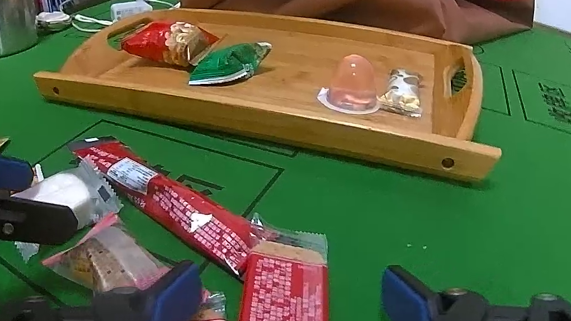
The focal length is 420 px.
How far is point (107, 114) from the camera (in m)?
0.313
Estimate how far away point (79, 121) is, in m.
0.305
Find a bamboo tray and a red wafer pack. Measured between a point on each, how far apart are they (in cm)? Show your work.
Bamboo tray: at (280, 113), depth ≈ 26.5 cm
Red wafer pack: at (215, 232), depth ≈ 19.3 cm
Offset across the image ≈ 7.1 cm
Depth offset = 26.5 - 19.3 = 7.2 cm
Distance = sqrt(offset across the image^2 + depth offset^2) = sqrt(7.1^2 + 7.2^2) = 10.1 cm
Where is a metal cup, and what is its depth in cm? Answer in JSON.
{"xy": [6, 10], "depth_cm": 43.7}
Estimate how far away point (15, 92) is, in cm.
35.8
